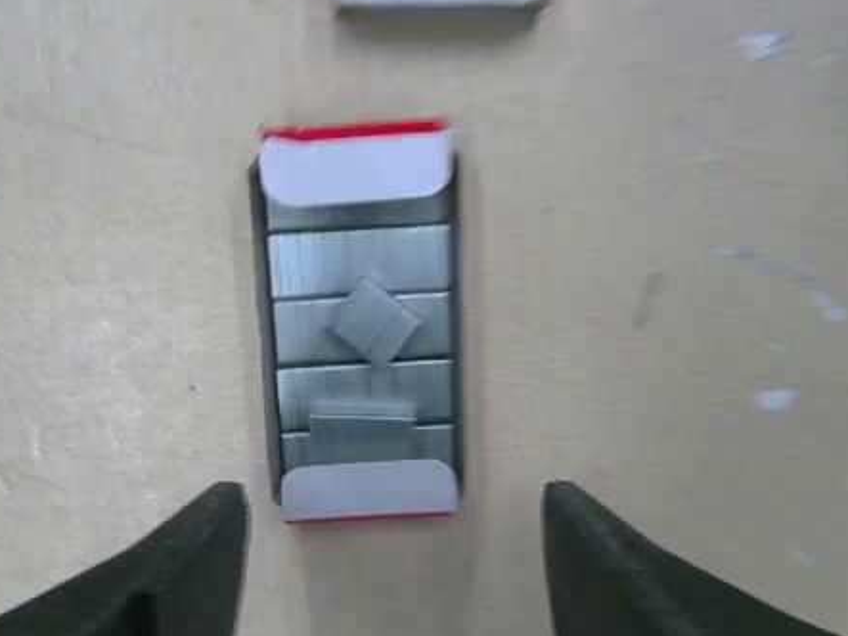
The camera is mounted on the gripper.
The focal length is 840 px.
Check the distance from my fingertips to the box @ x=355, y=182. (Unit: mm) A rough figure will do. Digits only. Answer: 56
